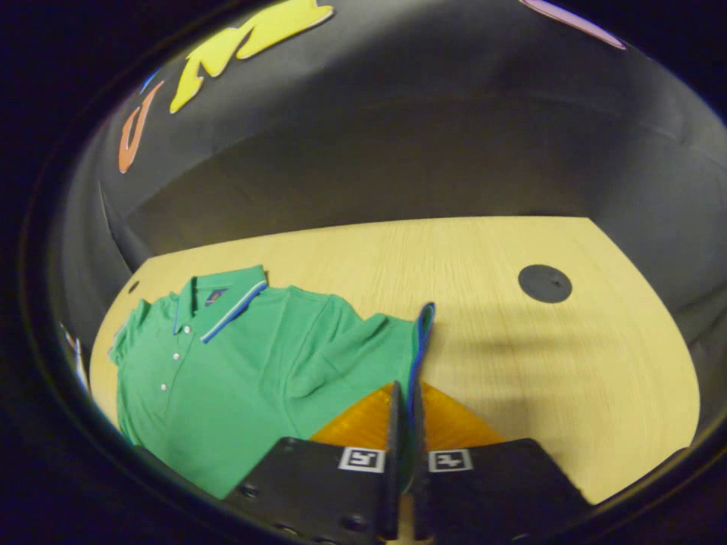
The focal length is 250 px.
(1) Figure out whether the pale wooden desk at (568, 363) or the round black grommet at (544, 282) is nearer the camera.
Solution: The pale wooden desk.
